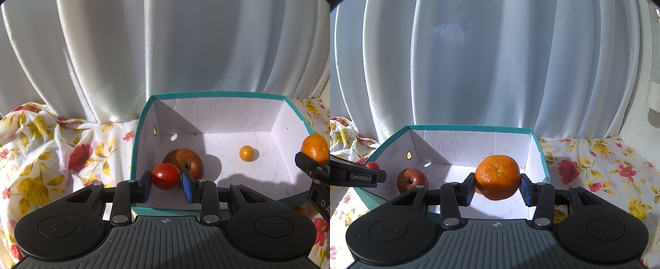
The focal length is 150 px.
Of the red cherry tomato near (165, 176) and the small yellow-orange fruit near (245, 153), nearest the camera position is the red cherry tomato.
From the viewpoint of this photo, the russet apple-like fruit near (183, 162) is 0.232 m away.
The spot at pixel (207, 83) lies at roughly 0.359 m from the camera.
